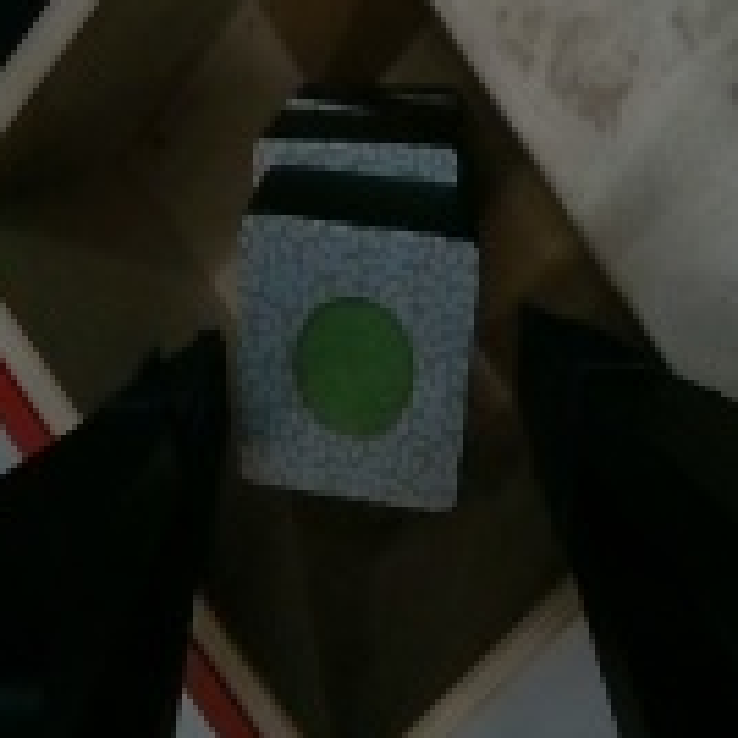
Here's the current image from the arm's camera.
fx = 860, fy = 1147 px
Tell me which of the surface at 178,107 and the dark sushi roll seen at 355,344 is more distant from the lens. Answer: surface at 178,107
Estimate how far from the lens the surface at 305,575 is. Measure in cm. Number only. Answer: 19.8
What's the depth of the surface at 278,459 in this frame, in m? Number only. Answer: 0.146
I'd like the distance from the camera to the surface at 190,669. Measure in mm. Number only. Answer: 163
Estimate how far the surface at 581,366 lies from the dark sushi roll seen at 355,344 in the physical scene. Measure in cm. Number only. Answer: 3.7
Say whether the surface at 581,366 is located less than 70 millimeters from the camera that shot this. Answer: No
